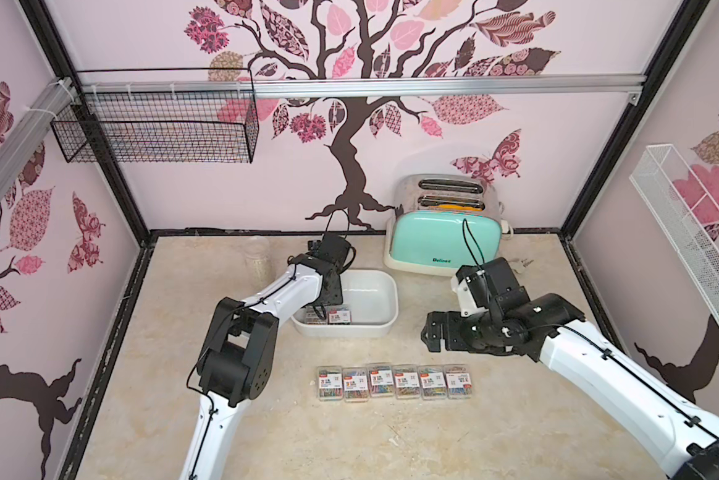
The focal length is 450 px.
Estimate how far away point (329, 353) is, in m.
1.002
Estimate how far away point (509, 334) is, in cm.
58.6
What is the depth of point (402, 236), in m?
1.068
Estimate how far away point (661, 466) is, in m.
0.453
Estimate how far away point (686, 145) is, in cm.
86.8
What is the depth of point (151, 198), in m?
1.329
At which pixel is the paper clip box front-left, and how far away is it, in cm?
(330, 379), 93.0 cm
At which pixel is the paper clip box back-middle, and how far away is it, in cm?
(433, 377), 93.2 cm
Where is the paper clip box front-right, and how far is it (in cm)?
(459, 385), 92.8 cm
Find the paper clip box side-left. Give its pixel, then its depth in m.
(356, 380), 0.930 m
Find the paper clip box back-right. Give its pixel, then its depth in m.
(407, 378), 0.932 m
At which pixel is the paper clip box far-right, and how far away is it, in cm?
(380, 377), 93.5 cm
